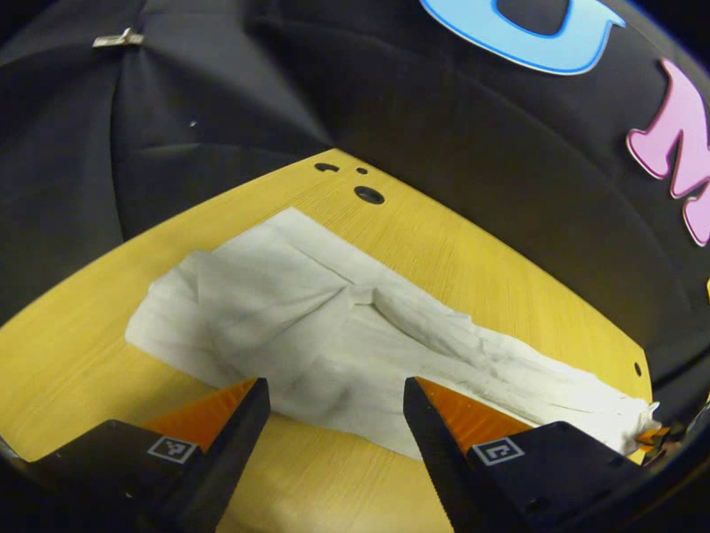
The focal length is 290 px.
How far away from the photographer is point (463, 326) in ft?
0.966

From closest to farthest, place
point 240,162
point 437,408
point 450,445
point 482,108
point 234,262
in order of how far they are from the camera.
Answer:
1. point 450,445
2. point 437,408
3. point 234,262
4. point 482,108
5. point 240,162

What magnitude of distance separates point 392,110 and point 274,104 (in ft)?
0.786

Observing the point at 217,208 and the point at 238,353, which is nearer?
the point at 238,353

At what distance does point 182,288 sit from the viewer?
20.8 cm

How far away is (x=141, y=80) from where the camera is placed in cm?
30.5

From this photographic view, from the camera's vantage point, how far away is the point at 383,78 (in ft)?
1.249

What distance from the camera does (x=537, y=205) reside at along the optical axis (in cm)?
43.5

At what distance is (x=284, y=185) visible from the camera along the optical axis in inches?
15.71

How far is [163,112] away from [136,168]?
143 millimetres

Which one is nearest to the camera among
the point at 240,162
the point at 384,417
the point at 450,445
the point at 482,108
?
the point at 450,445

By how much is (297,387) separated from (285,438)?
4.5 centimetres

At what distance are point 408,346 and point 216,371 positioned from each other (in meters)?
0.165

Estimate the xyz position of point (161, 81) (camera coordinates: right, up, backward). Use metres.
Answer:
(-0.362, 0.397, -0.335)

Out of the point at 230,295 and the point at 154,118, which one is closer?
the point at 230,295

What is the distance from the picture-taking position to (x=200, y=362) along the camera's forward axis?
0.171 meters

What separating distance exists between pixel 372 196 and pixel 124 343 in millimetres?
426

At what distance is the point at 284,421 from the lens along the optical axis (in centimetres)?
16.5

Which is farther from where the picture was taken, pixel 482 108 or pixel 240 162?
pixel 240 162

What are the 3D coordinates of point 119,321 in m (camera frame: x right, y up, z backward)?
(-0.179, -0.051, -0.161)

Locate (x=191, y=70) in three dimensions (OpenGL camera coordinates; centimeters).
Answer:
(-30.6, 42.1, -35.1)

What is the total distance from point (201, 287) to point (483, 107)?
0.473 metres

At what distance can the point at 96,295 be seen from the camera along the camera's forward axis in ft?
0.537
